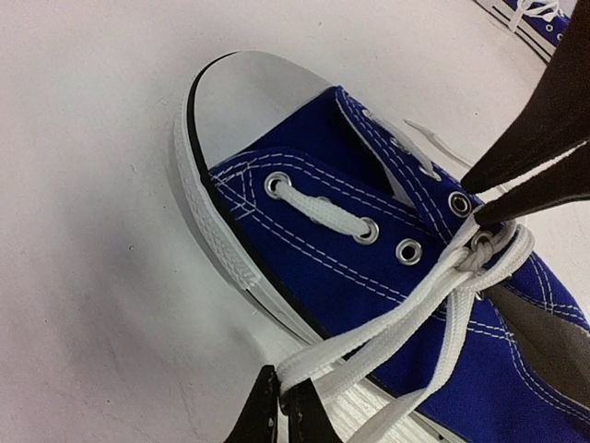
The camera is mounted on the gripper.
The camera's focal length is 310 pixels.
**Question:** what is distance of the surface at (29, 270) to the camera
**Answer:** 11.7 centimeters

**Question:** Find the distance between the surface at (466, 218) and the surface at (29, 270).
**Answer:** 19.1 centimeters

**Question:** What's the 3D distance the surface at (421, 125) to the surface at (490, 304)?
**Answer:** 12.2 centimeters

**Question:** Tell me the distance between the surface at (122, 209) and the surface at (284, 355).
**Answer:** 10.0 centimeters

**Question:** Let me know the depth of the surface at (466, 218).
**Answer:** 9.6 centimeters

